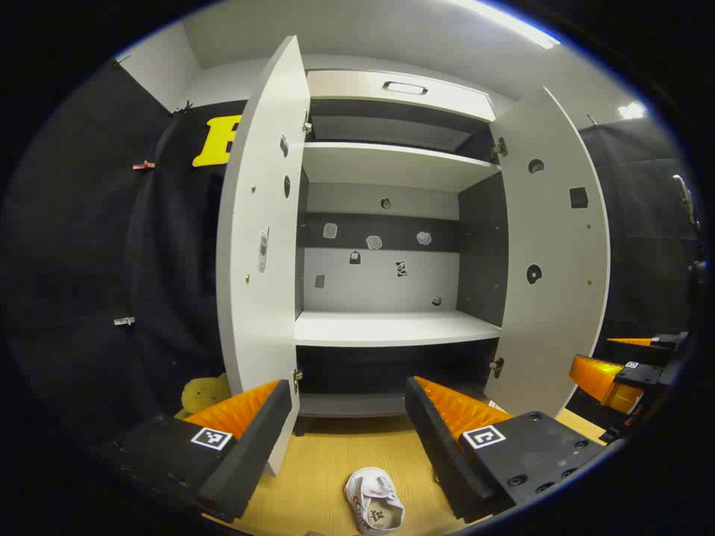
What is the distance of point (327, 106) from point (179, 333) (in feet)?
3.330

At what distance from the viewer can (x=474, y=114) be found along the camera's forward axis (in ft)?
1.518

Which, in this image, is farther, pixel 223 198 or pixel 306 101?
pixel 306 101

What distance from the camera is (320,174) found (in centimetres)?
64.4

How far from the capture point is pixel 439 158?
1.616ft

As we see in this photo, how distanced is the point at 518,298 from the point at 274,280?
1.572 ft

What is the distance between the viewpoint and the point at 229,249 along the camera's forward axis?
0.174 meters

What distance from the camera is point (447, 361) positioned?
68.4 cm

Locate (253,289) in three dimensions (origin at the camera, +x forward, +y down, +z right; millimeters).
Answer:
(230, 25, -108)

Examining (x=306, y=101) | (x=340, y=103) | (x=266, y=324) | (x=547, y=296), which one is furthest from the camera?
(x=340, y=103)

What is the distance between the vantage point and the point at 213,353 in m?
0.738

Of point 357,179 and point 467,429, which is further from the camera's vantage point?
point 357,179

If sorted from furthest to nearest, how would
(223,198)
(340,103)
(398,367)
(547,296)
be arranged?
(398,367) → (340,103) → (547,296) → (223,198)

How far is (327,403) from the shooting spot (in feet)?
1.481

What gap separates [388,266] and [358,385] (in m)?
0.402

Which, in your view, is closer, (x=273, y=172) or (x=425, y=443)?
(x=425, y=443)

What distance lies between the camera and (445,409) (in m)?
0.097

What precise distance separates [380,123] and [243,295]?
0.663 m

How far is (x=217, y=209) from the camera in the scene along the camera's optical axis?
74.7cm

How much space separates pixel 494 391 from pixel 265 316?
0.529 metres

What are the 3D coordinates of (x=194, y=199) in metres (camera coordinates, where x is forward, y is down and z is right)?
(0.726, -0.304, -0.626)

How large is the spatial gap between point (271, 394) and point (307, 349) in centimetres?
64.0

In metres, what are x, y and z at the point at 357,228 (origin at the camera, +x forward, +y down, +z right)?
(0.721, -0.139, 0.002)
